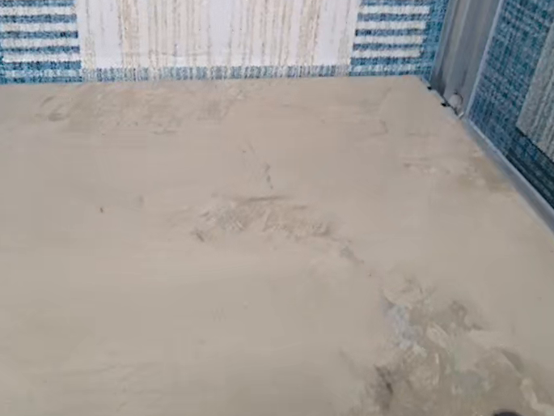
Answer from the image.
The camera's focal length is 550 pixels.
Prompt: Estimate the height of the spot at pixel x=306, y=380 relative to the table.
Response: Its height is 0.0 inches.

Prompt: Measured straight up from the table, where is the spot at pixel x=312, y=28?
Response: It's 1.2 inches up.

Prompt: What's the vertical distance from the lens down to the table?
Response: It's 8.7 inches up.

